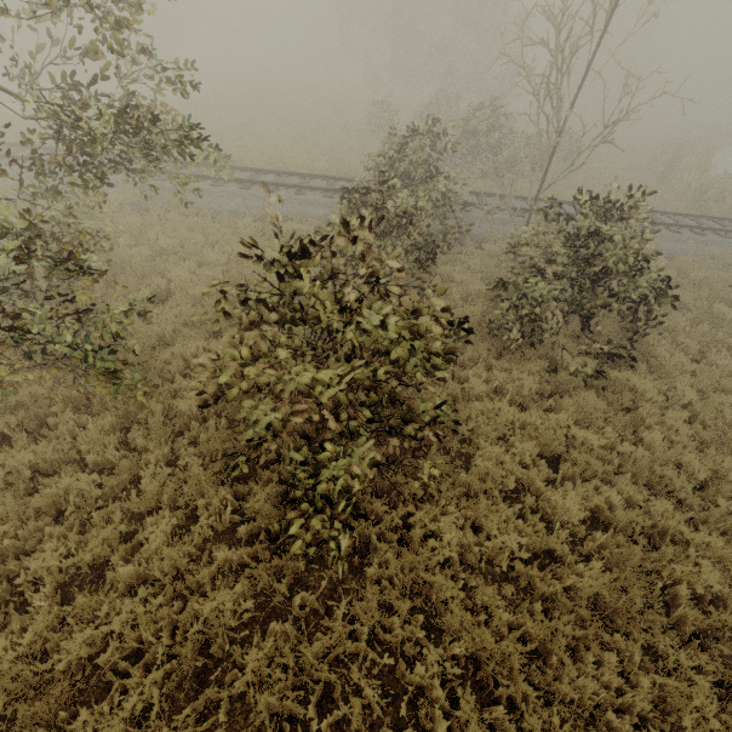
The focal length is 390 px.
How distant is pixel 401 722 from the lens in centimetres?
403

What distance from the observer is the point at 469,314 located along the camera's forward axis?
9.06 m

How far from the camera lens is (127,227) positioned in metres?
11.1

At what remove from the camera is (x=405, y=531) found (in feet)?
17.2

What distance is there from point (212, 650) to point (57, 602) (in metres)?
1.96

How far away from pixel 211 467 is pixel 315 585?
2.14m

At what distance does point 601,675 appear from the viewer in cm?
440

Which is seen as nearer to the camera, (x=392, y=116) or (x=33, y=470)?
(x=33, y=470)

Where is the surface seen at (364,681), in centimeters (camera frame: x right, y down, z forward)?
(-2, 328, 407)

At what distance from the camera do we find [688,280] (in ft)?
41.0

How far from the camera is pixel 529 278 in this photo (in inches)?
302

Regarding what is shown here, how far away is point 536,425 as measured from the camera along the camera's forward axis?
23.2 feet

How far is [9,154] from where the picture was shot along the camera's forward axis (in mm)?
4929

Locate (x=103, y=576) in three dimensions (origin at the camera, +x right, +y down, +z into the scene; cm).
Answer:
(-322, 257, 476)

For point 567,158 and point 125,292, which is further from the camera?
point 567,158

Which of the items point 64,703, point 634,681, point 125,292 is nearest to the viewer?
point 64,703

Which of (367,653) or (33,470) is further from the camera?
(33,470)

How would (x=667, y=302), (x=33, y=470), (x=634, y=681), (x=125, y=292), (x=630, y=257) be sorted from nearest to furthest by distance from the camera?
1. (x=634, y=681)
2. (x=33, y=470)
3. (x=630, y=257)
4. (x=667, y=302)
5. (x=125, y=292)

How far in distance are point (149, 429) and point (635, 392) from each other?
9347 mm

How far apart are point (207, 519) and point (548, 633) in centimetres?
445

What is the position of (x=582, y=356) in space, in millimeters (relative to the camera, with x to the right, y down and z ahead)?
(4532, -196, 8148)

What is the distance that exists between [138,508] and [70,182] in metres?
4.57
